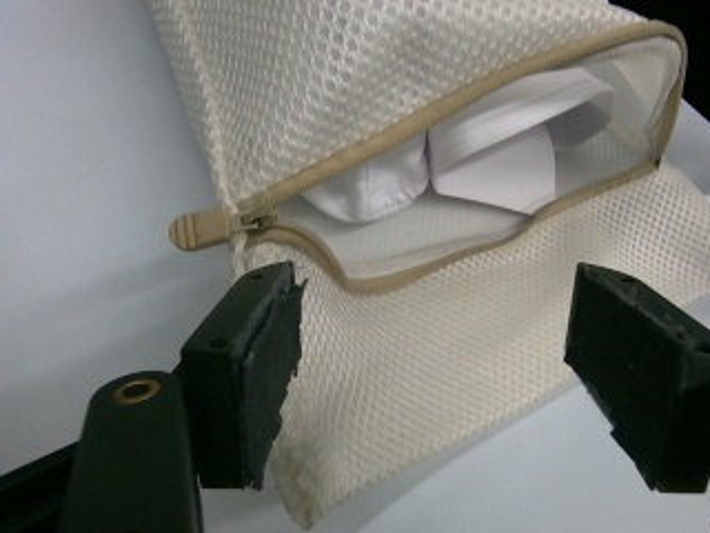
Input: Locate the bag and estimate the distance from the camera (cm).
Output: (478, 334), 21 centimetres
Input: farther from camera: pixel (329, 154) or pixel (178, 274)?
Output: Pixel (178, 274)
